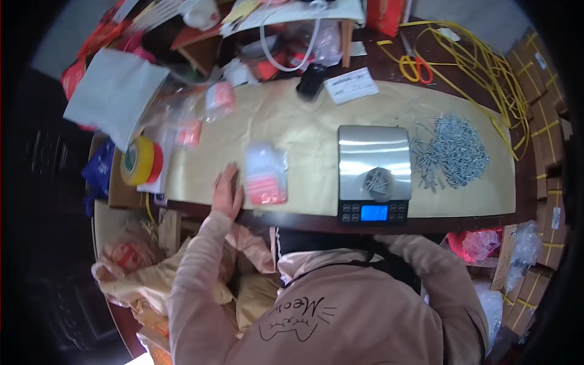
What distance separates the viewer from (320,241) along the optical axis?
0.482 metres

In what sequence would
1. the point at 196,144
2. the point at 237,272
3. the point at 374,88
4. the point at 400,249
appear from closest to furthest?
the point at 400,249 → the point at 374,88 → the point at 196,144 → the point at 237,272

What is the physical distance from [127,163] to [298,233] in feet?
1.844

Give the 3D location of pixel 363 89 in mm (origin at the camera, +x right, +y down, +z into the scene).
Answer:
(183, -237, 420)

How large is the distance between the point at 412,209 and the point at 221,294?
713 mm

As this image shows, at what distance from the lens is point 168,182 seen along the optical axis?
0.483 metres

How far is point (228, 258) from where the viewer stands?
0.832 metres

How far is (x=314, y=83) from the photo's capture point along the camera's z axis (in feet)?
1.423

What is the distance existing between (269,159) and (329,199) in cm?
16.4

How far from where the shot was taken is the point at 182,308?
8.31 inches

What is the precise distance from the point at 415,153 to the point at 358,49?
13.56 inches

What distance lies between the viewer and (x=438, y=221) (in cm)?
35.4

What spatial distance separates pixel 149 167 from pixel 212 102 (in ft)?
0.848

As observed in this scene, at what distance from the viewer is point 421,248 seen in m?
0.319

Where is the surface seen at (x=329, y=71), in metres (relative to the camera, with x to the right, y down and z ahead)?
(0.104, -0.309, 0.453)

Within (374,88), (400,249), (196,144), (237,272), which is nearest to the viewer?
(400,249)

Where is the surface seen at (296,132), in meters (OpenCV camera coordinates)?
(0.008, -0.119, 0.447)

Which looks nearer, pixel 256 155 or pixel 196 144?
pixel 256 155

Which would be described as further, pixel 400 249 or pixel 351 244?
pixel 351 244

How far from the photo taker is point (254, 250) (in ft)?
1.957

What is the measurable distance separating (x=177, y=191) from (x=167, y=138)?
0.536 ft

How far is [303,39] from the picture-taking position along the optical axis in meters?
0.448

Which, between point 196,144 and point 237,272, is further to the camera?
point 237,272
